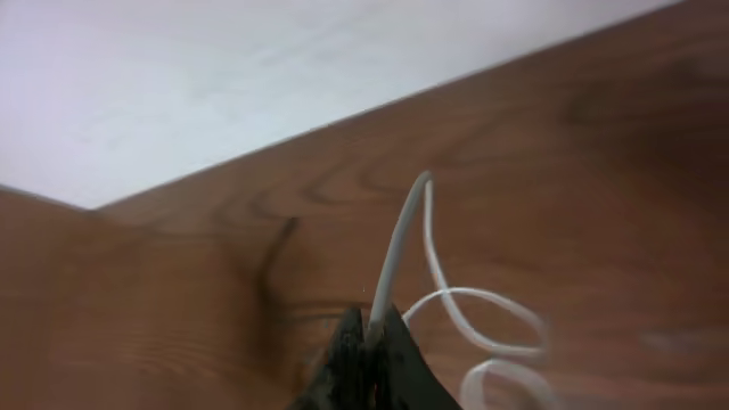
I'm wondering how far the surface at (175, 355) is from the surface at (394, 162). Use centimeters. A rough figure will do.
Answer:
Approximately 45 centimeters.
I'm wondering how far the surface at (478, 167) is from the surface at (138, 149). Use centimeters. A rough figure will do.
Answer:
Approximately 59 centimeters.
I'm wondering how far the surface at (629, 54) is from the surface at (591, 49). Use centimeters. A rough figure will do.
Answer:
Approximately 3 centimeters.
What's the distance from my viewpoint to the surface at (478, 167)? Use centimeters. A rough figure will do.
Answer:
Approximately 41 centimeters.
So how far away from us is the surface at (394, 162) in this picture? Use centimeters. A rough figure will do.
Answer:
Approximately 47 centimeters.
